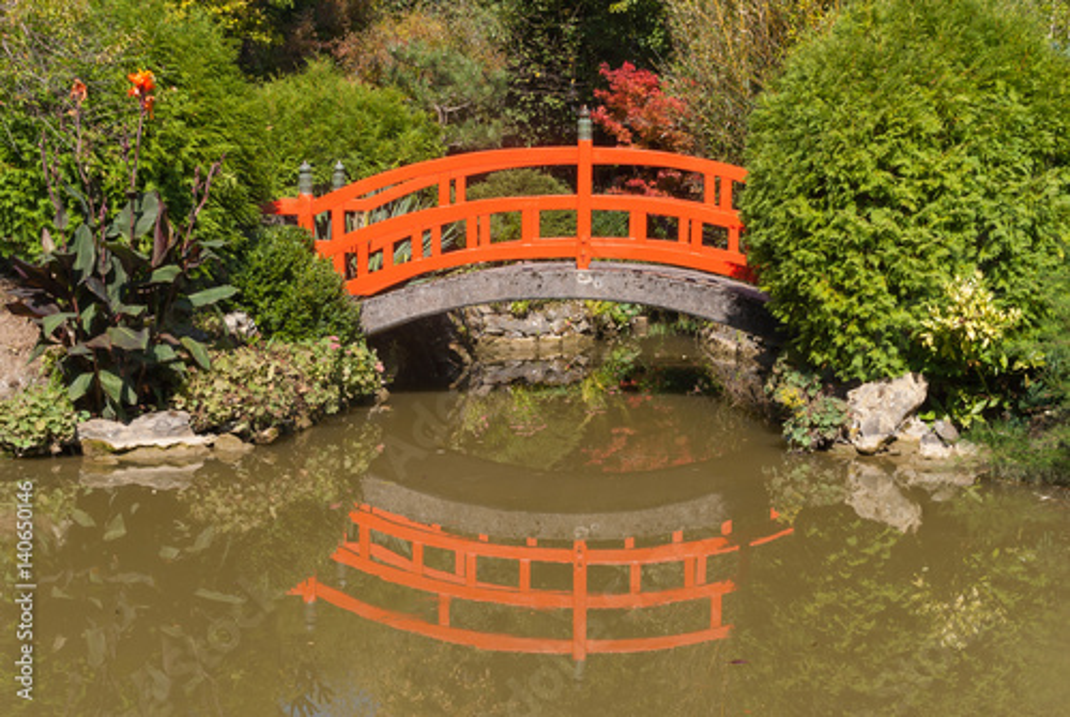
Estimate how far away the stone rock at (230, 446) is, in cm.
894.5
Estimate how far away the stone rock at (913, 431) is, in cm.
878.1
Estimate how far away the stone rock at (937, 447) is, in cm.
867.2
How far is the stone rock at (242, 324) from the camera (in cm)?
968.8
